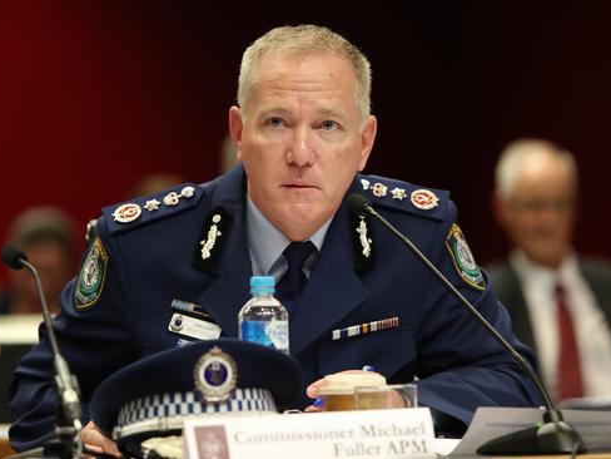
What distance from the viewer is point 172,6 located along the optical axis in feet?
52.5

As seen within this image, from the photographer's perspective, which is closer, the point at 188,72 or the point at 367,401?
the point at 367,401

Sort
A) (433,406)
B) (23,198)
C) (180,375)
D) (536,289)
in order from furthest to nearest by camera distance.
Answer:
(23,198) > (536,289) > (433,406) > (180,375)

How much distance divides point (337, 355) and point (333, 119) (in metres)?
0.46

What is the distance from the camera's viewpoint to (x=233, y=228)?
6094 millimetres

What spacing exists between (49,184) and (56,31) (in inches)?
31.1

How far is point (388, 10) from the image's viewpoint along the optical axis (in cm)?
1727

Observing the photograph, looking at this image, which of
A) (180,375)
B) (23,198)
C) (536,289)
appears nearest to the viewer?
(180,375)

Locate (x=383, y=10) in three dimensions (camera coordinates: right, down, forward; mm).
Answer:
(439, -1225, 17234)

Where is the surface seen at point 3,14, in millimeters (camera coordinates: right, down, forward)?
(-1517, -1077, 15423)

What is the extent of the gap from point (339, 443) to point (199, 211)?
2181 mm

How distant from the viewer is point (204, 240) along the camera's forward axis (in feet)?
20.0

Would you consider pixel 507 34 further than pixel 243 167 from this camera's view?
Yes

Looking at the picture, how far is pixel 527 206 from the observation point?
11.6 meters

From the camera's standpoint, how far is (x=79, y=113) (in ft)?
50.8

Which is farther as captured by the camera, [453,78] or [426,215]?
[453,78]

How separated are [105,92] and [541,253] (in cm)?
482

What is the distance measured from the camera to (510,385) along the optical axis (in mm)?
5855

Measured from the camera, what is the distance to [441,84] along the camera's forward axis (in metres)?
17.6

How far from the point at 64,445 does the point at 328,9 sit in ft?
41.6

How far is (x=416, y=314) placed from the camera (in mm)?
6121

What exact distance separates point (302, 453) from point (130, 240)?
209 centimetres

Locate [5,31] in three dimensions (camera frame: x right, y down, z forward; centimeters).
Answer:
(-149, -98, 1532)
